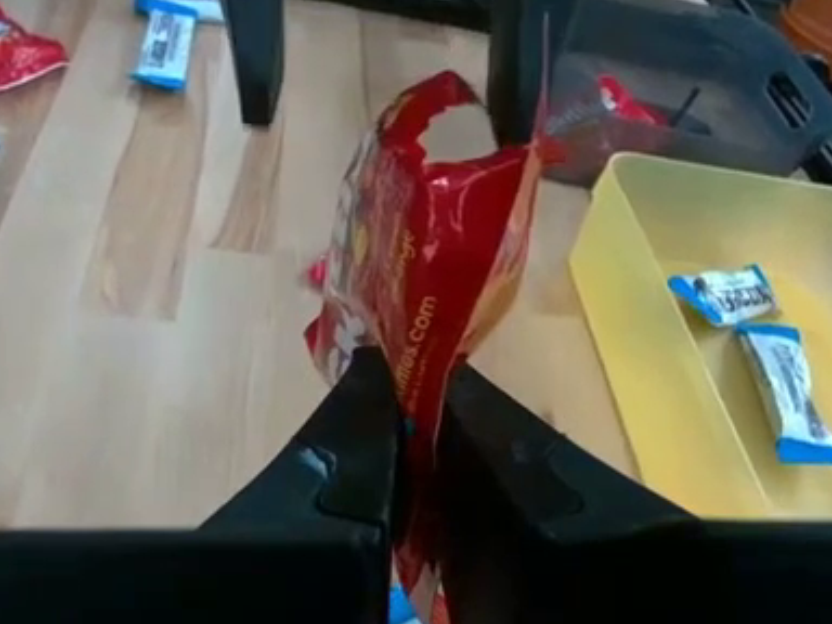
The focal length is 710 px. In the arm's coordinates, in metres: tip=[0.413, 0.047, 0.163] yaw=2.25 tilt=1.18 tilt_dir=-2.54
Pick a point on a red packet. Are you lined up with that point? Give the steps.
Red packet: pixel (410, 323)
Where the gripper would land if lowered vertically: (420, 387)
Error right in the picture: about -0.007 m
Error up in the picture: about -0.007 m, ignoring height (the point only appears above the landing spot because of the viewpoint)
Picture right, in the arm's axes = (cos(yaw), sin(yaw)) = (cos(2.25), sin(2.25)) = (-0.628, 0.778)
Picture up, in the arm's axes = (-sin(yaw), cos(yaw)) = (-0.778, -0.628)
Move = error right * picture right + error up * picture up = -0.007 * (-0.628, 0.778) + (-0.007) * (-0.778, -0.628) = (0.010, -0.001) m
New position = tip + move = (0.413, 0.047) + (0.010, -0.001) = (0.423, 0.046) m
Length of the move = sqrt(0.010^2 + (-0.001)^2) = 0.010 m
Lined up (within 0.02 m)? 0.010 < 0.02, so yes
